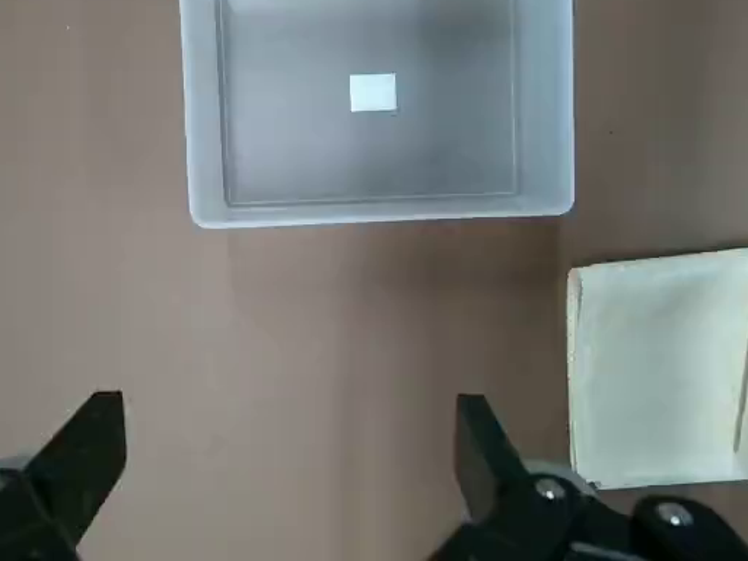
**How far is the small white label seen at [374, 88] from the fingertips, broken down into sideways, up-down and forward-back?**
2.0 inches to the right, 5.1 inches up, 16.8 inches forward

